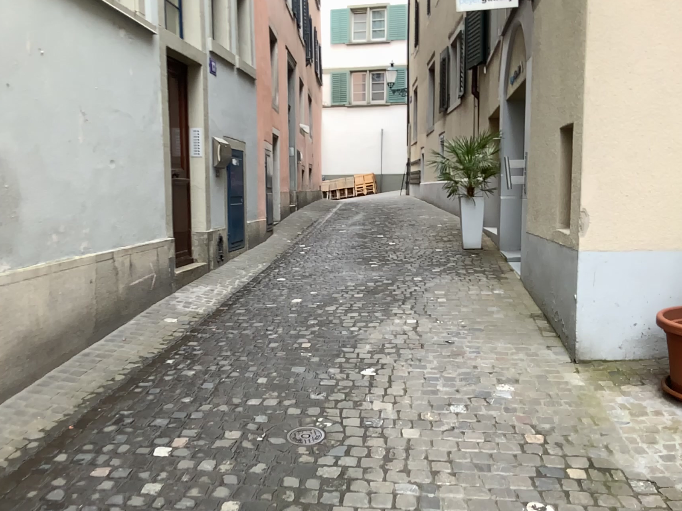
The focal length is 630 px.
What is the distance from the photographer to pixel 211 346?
14.9 feet

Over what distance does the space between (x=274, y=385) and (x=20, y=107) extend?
2164mm

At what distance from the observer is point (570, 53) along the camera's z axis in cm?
412

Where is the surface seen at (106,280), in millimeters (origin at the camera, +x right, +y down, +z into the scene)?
(-1715, 186, 4591)

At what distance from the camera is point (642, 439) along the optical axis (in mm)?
3030

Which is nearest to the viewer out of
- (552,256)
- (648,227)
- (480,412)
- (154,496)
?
(154,496)

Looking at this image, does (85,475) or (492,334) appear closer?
(85,475)

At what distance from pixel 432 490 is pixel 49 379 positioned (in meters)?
2.44

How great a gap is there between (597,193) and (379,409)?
6.42 feet

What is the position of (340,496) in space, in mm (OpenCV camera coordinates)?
(-4, 983, 2584)

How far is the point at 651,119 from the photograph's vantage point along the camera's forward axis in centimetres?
393

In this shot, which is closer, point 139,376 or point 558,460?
point 558,460

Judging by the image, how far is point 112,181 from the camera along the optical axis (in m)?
4.62

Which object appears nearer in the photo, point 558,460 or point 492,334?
point 558,460

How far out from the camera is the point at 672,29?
3.87 meters

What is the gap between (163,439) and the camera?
3093 mm

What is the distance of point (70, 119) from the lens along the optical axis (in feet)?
13.3

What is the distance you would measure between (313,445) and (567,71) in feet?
9.53

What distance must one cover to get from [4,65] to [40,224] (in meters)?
0.92

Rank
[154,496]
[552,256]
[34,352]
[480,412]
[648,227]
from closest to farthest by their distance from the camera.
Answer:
[154,496] → [480,412] → [34,352] → [648,227] → [552,256]

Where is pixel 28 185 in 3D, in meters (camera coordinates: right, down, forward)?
(-1.81, -0.41, 3.63)

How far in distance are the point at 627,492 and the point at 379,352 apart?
1.96m

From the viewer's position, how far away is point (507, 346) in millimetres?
4383
